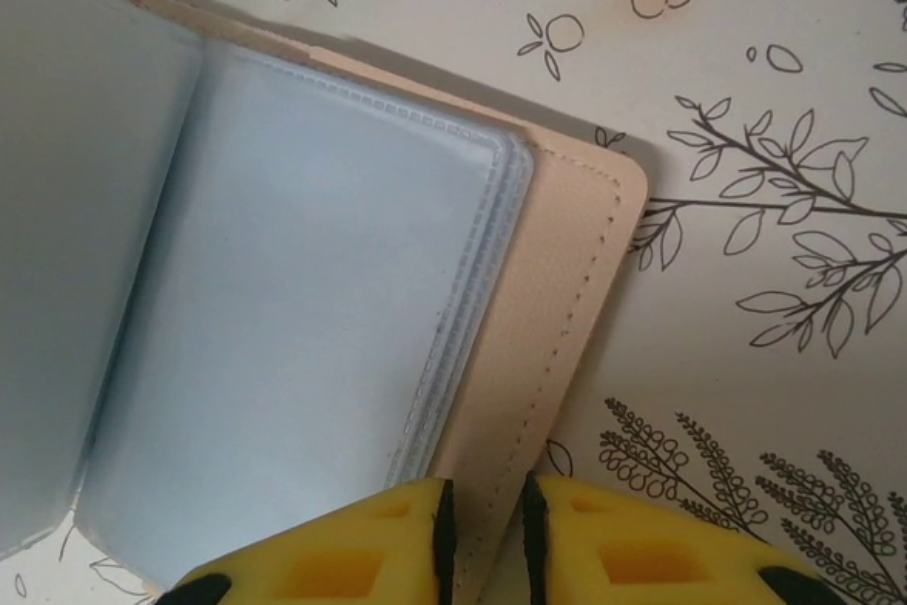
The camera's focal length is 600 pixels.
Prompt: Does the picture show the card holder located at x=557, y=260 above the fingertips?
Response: yes

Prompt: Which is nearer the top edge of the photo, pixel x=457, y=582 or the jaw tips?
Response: the jaw tips

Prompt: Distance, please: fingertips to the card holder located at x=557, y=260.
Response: 0.039 m

